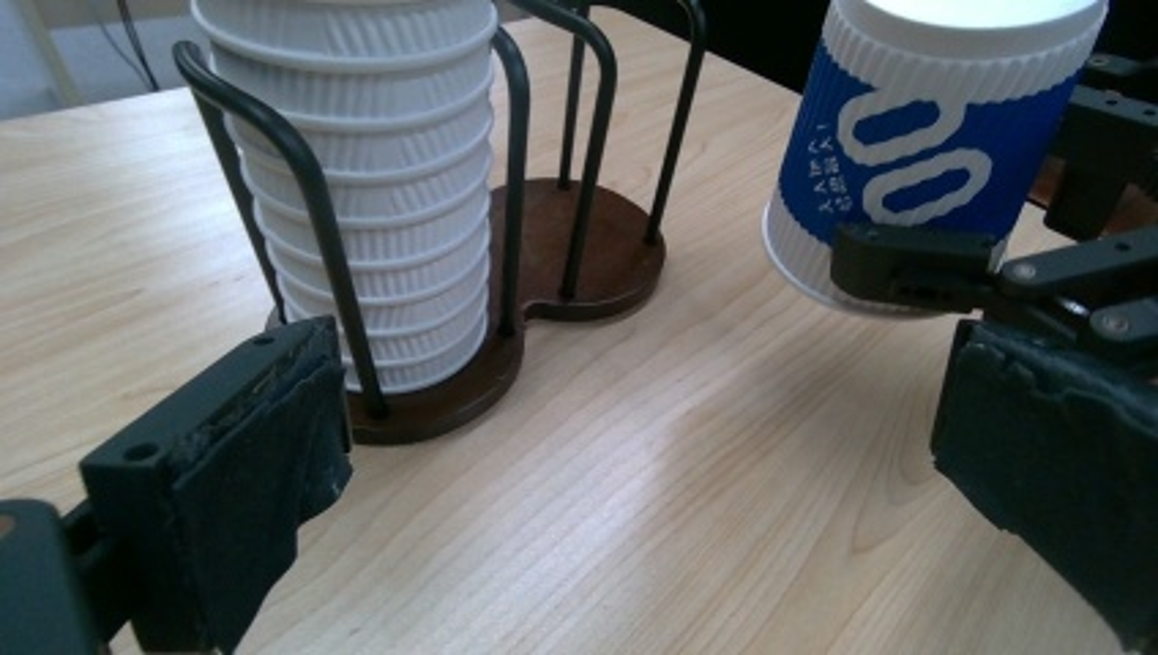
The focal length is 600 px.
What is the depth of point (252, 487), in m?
0.066
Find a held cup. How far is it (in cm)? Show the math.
Position in the image: (932, 151)
Opposite edges: (801, 100), (1033, 173)
Size in the image = √((1033 − 801)² + (173 − 100)²) = 243 px
Actual size ≈ 6.3 cm
Distance = focal length × actual size ÷ size in the image = 600 × 6.3 ÷ 243 = 15.6 cm
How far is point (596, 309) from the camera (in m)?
0.281
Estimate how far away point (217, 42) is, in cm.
14.3
